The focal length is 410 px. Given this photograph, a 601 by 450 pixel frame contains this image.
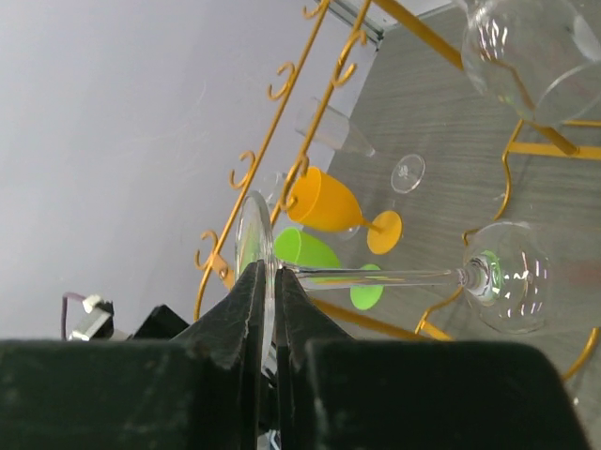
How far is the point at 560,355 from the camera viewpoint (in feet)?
1.328

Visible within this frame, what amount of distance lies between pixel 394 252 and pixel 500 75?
1.267ft

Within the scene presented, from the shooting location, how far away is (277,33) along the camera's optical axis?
0.850 meters

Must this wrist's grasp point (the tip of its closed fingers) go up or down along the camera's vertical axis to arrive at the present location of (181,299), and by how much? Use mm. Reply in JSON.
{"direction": "down", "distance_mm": 145}

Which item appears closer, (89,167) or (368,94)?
(89,167)

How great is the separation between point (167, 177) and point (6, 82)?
312 mm

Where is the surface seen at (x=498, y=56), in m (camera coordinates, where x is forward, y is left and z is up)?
(0.274, -0.130, 0.112)

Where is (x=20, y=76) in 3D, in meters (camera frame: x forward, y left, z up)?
(0.664, 0.481, 0.255)

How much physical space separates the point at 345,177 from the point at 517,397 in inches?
31.67

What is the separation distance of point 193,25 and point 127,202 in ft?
1.209

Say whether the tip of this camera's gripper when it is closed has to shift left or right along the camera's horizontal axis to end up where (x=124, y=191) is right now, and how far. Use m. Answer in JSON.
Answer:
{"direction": "left", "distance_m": 0.333}

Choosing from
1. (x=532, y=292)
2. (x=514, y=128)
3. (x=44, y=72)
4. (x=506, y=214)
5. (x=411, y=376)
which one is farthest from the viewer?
(x=44, y=72)

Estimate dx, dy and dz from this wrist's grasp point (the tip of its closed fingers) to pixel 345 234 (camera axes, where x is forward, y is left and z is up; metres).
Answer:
(0.608, -0.092, -0.001)

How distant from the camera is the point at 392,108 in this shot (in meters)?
0.779

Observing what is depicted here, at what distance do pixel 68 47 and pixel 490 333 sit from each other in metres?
0.792

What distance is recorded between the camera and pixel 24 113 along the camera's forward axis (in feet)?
2.224

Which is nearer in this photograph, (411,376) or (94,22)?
(411,376)

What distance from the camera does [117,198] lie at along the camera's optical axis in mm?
772

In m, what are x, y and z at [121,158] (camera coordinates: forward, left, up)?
(0.760, 0.344, 0.127)

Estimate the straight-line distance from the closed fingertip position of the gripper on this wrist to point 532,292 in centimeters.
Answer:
12.6

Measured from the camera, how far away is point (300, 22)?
867mm

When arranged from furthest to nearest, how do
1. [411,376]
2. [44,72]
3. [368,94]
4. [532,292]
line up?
[368,94]
[44,72]
[532,292]
[411,376]

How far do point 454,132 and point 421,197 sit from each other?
109mm

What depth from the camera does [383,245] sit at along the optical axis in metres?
0.663

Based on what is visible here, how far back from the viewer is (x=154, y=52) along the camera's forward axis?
751mm

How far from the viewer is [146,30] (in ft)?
2.423

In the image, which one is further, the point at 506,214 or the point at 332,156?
the point at 332,156
